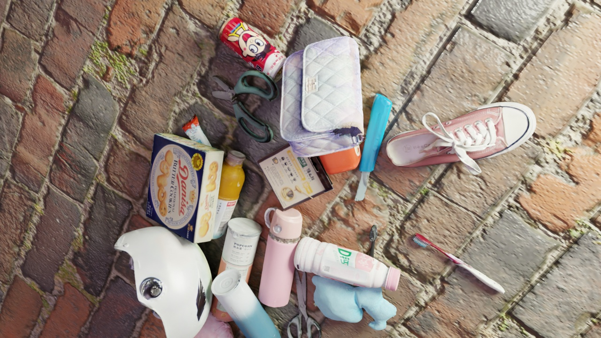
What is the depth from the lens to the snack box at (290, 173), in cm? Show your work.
Edge pixels: (282, 146), (310, 199)
Physical size across the line of sight ≈ 11.3 cm
Size in pixels = sqrt((310 - 282)^2 + (199 - 146)^2) = 60 px
Focal length ≈ 430 px
Distance = focal length * physical size / size in pixels = 430 * 11.3 / 60 = 81.0 cm
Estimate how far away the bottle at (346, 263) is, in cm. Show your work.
Edge pixels: (295, 251), (399, 279)
Physical size across the line of sight ≈ 20.6 cm
Size in pixels = sqrt((399 - 295)^2 + (279 - 251)^2) = 108 px
Distance = focal length * physical size / size in pixels = 430 * 20.6 / 108 = 82.0 cm
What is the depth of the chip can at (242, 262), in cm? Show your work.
Edge pixels: (246, 218), (221, 320)
Physical size across the line of sight ≈ 22.1 cm
Size in pixels = sqrt((246 - 221)^2 + (320 - 218)^2) = 105 px
Distance = focal length * physical size / size in pixels = 430 * 22.1 / 105 = 90.5 cm
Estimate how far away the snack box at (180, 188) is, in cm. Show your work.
Edge pixels: (189, 139), (177, 234)
Physical size across the line of sight ≈ 19.1 cm
Size in pixels = sqrt((189 - 177)^2 + (234 - 139)^2) = 96 px
Distance = focal length * physical size / size in pixels = 430 * 19.1 / 96 = 85.6 cm
